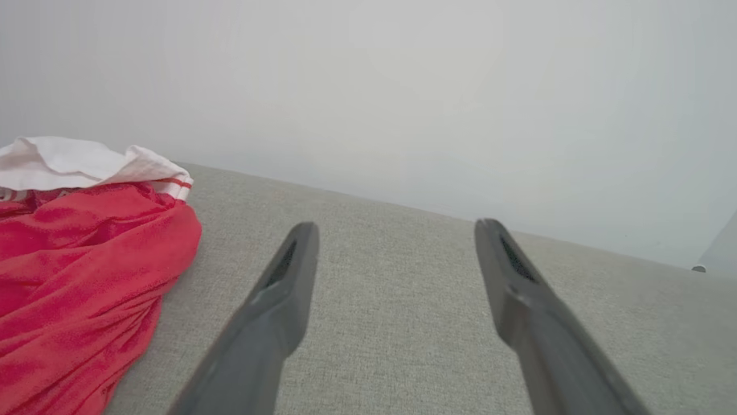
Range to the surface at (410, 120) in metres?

0.58

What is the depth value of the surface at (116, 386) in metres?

0.24

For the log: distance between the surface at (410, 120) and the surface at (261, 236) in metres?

0.31

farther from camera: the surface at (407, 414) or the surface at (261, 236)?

surface at (261, 236)

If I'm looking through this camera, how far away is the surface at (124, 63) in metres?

0.56

